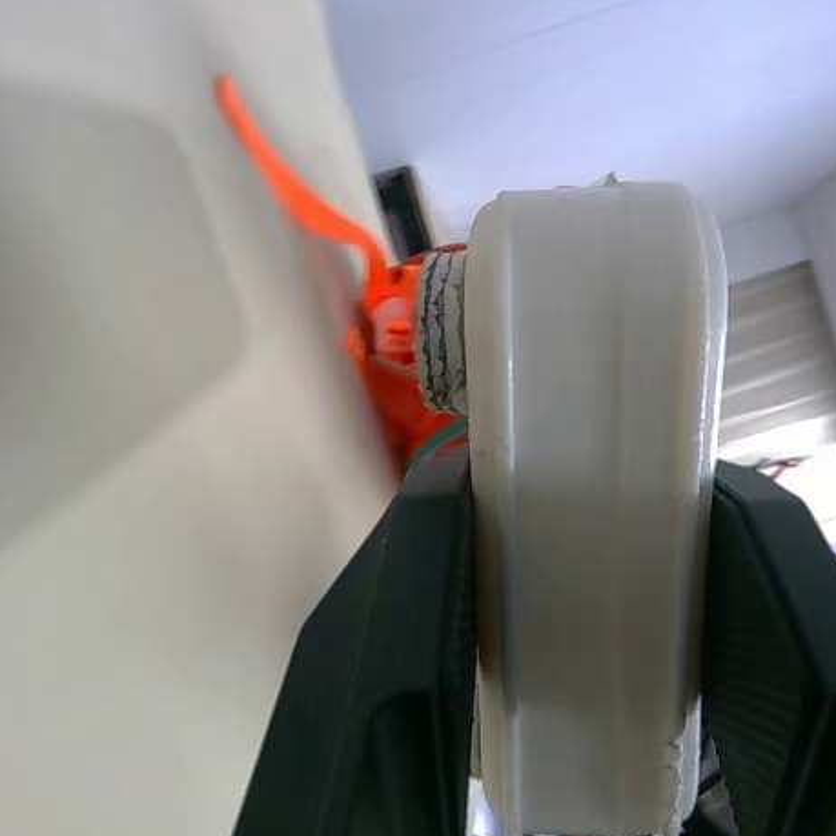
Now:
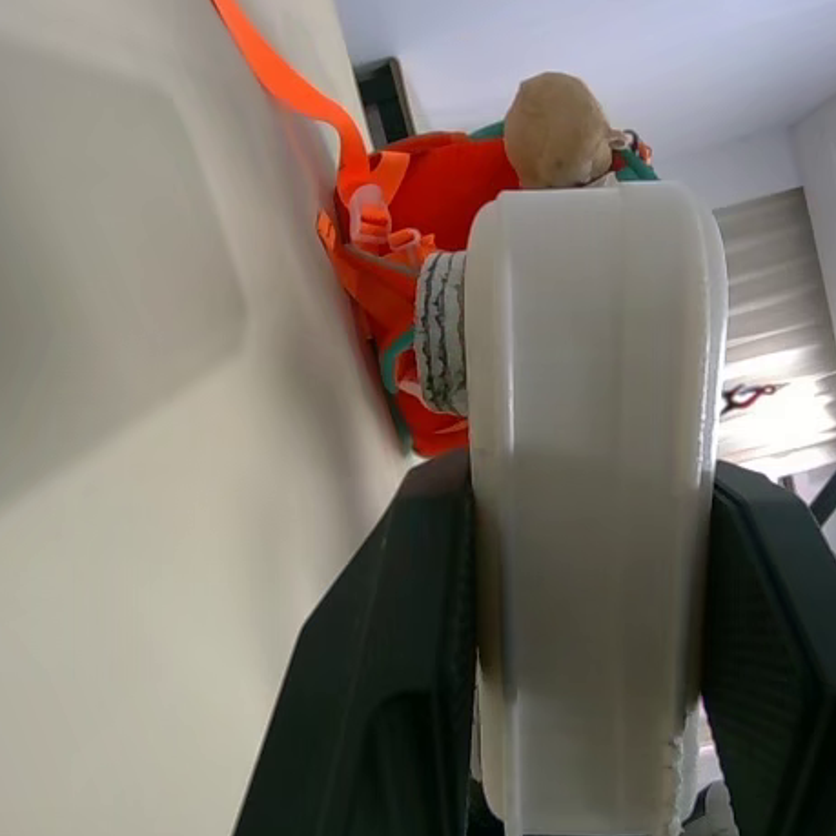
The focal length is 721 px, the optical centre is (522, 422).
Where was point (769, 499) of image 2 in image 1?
on the gripper
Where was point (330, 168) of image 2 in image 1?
[354, 282]
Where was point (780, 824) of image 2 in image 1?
on the gripper
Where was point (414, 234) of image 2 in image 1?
hidden
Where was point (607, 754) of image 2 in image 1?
moved
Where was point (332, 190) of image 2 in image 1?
[356, 303]
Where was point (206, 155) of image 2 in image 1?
[242, 292]
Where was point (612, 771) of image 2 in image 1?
moved
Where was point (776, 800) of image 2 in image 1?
on the gripper
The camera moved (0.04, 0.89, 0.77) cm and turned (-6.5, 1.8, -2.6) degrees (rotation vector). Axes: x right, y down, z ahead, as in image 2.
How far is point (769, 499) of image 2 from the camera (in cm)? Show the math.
In image 1: it moves with the camera, so can't triangulate
Estimated depth ≈ 7.4 cm
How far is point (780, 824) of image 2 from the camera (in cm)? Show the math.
In image 1: it moves with the camera, so can't triangulate
Estimated depth ≈ 6.2 cm
